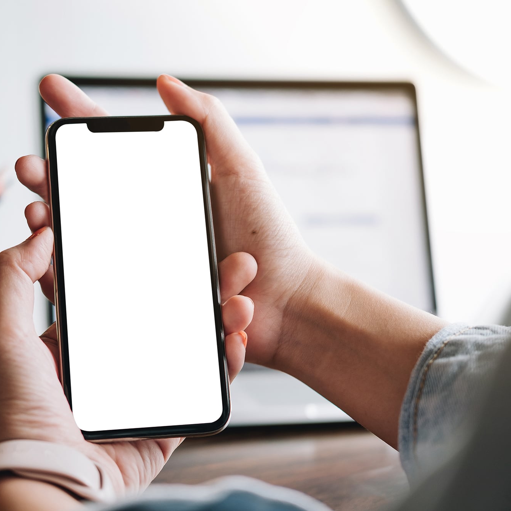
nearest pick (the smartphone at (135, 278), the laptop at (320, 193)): the smartphone
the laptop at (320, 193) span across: 29.3cm
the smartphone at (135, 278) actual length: 16.7cm
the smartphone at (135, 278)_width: 8.4cm
